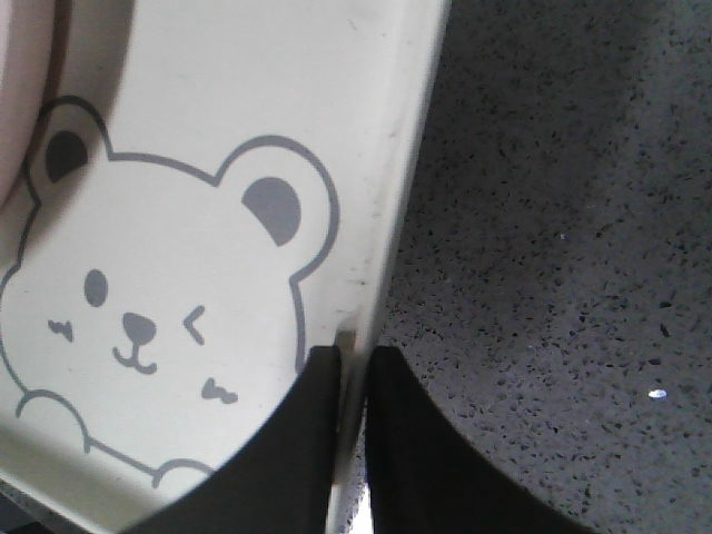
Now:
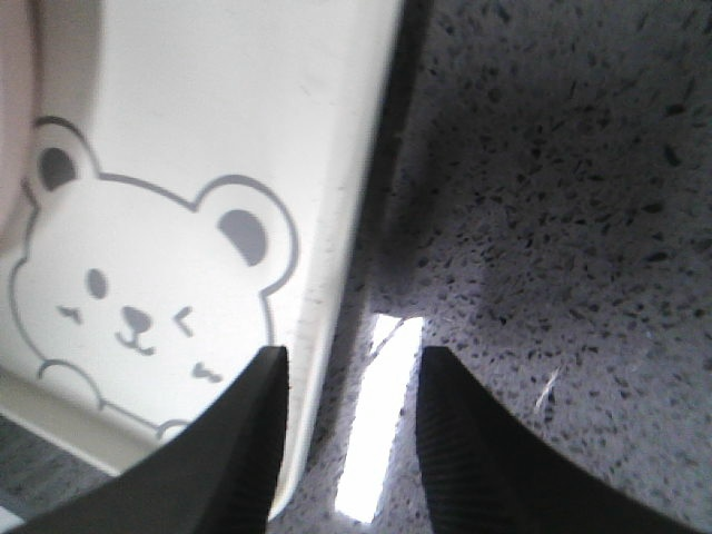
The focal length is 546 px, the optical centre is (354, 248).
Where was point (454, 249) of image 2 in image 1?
[524, 375]
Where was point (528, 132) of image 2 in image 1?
[578, 306]
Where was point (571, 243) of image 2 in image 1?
[603, 379]
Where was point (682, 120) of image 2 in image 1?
[671, 311]
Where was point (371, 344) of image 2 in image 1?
hidden
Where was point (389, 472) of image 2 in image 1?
out of view
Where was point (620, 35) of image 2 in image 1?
[634, 258]
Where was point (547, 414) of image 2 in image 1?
[584, 503]
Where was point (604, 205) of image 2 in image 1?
[625, 356]
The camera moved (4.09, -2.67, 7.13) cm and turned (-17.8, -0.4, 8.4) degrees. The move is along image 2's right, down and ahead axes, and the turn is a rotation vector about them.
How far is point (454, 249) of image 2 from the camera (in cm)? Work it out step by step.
In image 1: (524, 375)
Lens distortion: small
Without the rotation = (524, 375) rotated by (17.8, 0.4, -8.4) degrees = (530, 178)
Disparity in x = 530 - 454 = 76 px
Pixels from centre = 530 - 354 = 176 px
Depth = (focal length * move right - pixels from centre * move ahead) / disparity = (546 * 4.09 - 176 * 7.13) / 76 = (2233.14 - 1254.88) / 76 = 978.26 / 76 = 12.9 cm
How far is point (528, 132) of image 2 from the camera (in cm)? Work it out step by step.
In image 1: (578, 306)
Lens distortion: small
Without the rotation = (578, 306) rotated by (17.8, 0.4, -8.4) degrees = (582, 100)
Disparity in x = 582 - 528 = 54 px
Pixels from centre = 582 - 354 = 228 px
Depth = (focal length * move right - pixels from centre * move ahead) / disparity = (546 * 4.09 - 228 * 7.13) / 54 = (2233.14 - 1625.64) / 54 = 607.5 / 54 = 11.2 cm
